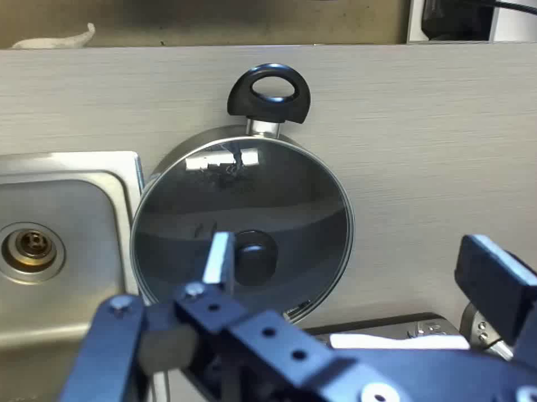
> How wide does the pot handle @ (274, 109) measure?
around 5.5 cm
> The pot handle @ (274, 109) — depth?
around 41.2 cm
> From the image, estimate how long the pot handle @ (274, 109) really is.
around 7.9 cm
